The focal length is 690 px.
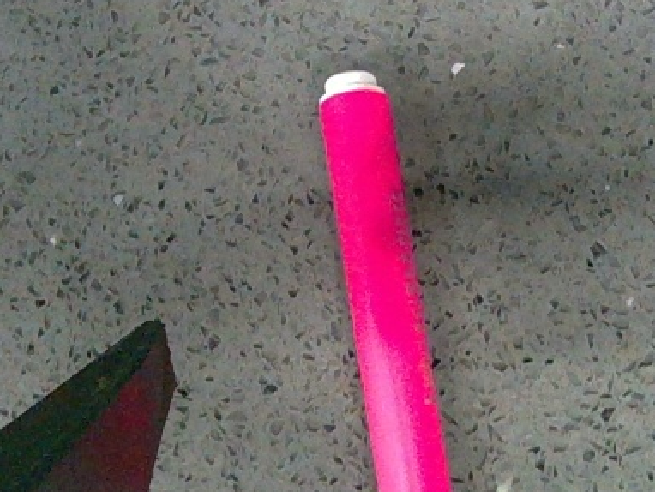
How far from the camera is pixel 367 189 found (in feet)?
0.467

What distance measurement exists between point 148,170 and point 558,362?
0.339 ft

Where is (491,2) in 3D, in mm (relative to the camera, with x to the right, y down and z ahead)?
(38, -57, 152)

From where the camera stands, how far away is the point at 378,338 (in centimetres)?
14.1

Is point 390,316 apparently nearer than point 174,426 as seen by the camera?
Yes

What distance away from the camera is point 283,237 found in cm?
15.9

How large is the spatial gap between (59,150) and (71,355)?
49 mm

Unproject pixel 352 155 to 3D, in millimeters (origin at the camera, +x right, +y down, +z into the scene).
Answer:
(5, -19, 143)

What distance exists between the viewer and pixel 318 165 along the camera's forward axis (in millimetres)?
158

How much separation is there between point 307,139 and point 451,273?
4.5 cm

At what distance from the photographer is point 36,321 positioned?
0.167 metres

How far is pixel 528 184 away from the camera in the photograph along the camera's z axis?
15.0cm

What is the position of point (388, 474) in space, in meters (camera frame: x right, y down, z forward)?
(0.013, 0.046, 0.142)

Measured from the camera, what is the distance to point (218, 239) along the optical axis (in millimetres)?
161

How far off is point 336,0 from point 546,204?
6.8 cm

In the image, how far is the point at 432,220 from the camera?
0.502 ft

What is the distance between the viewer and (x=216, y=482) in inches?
6.26

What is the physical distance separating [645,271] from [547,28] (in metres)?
0.059
